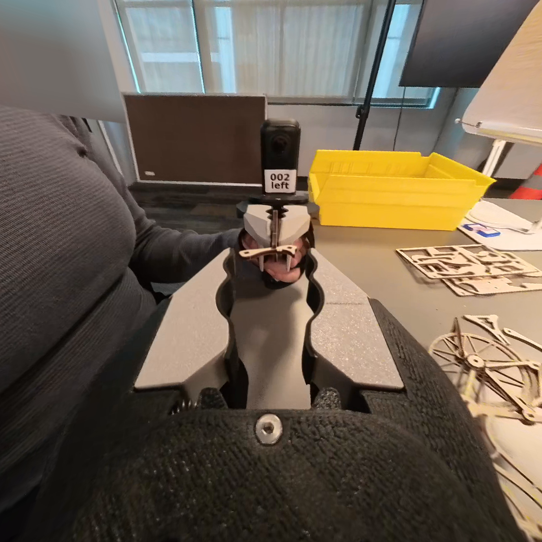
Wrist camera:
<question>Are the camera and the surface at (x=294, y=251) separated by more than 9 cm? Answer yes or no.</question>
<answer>Yes.</answer>
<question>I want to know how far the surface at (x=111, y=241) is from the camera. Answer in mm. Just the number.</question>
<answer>252</answer>
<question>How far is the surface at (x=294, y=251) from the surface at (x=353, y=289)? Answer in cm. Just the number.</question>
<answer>6.3</answer>
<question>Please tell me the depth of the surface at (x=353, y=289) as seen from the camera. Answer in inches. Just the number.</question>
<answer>3.9</answer>
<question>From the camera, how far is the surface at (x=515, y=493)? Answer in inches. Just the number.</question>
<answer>5.9</answer>
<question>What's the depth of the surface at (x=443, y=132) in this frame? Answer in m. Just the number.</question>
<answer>2.269</answer>
